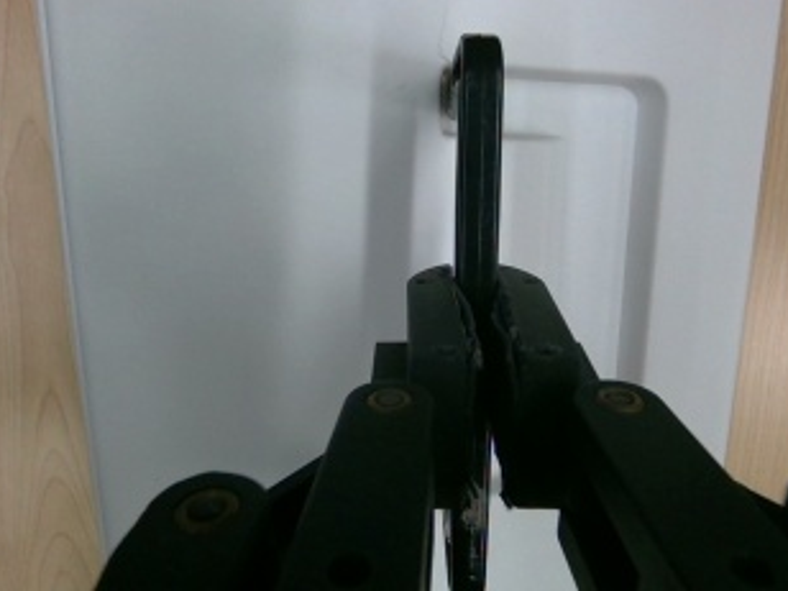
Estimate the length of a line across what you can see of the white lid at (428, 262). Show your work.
Actual span ≈ 36.9 cm
Edge pixels: (70, 262), (748, 262)
Apparent span = 748 − 70 = 678 px
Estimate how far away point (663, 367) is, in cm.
33.3
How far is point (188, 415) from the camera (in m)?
0.284
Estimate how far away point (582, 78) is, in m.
0.297
